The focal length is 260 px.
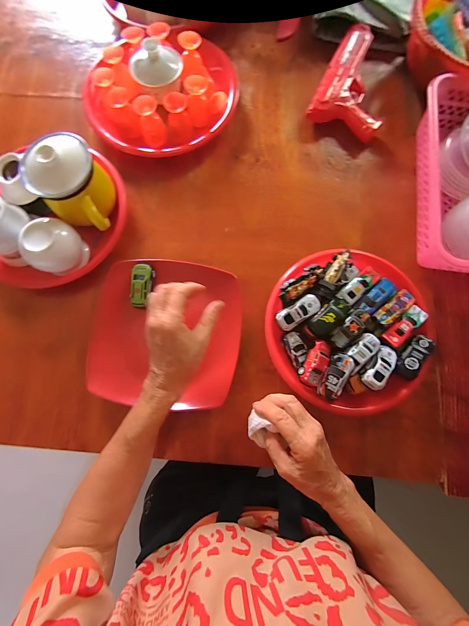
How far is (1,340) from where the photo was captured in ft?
1.300

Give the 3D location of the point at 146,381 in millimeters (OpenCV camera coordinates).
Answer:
(-100, 78, 299)

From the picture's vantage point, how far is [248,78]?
481mm

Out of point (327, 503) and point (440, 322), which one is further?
point (440, 322)

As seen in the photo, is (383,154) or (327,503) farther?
(383,154)

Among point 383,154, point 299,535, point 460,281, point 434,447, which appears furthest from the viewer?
point 383,154

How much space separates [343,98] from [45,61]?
55.8cm

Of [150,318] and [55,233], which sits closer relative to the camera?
[150,318]

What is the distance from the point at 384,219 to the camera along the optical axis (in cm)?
42.1

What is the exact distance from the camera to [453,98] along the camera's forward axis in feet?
1.335

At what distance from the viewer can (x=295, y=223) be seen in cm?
42.7

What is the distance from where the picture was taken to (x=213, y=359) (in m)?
0.361

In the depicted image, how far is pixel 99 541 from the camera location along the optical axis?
0.256 m

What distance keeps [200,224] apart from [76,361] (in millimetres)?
281

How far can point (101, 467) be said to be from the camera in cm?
27.5

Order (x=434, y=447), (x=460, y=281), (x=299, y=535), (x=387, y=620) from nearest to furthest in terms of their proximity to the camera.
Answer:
(x=387, y=620), (x=299, y=535), (x=434, y=447), (x=460, y=281)

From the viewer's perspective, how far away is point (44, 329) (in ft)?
1.296

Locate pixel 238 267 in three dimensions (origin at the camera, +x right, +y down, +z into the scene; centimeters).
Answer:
(0.7, -7.2, 41.1)

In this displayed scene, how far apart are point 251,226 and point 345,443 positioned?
35.2 centimetres

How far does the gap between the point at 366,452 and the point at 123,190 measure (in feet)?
1.722

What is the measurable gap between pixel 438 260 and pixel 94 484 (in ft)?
1.629

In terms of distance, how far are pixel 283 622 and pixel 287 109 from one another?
0.656 metres

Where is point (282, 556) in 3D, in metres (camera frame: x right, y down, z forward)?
(0.049, 0.251, 0.269)
